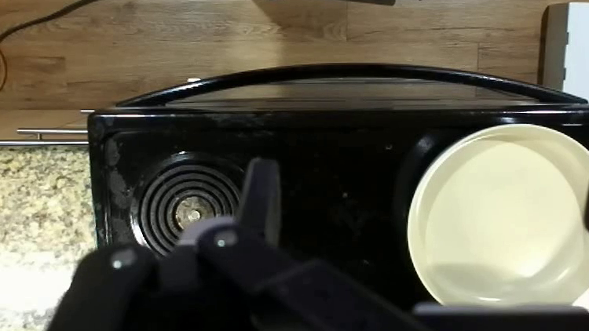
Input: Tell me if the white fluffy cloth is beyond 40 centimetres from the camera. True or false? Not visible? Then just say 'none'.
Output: none
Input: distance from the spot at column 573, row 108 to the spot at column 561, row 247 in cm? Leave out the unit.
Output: 21.2
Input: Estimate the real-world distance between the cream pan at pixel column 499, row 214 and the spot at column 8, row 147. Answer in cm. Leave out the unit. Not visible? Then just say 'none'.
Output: 76.0
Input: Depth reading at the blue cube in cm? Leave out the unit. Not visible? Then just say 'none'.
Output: none
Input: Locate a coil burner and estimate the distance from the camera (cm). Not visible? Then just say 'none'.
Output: column 170, row 198, 87.4 centimetres
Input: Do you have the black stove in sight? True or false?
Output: true
